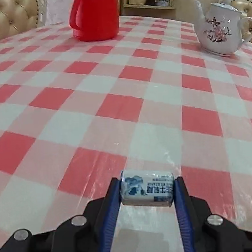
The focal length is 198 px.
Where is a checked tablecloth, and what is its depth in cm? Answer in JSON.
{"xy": [85, 103], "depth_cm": 26.2}
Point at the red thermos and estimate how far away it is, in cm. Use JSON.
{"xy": [96, 3], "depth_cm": 41.4}
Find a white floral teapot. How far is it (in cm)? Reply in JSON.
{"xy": [222, 28], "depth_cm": 42.5}
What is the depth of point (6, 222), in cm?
12.7
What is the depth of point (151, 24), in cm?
69.0
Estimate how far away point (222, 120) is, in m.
0.264
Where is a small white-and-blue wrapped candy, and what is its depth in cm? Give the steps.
Pixel: (147, 188)
Opposite edges: (121, 187), (173, 189)
Apparent span = sqrt((173 - 121)^2 + (189 - 187)^2) = 52 px
Actual span ≈ 3.1 cm
Depth = focal length * actual span / apparent span = 198 * 3.1 / 52 = 11.8 cm
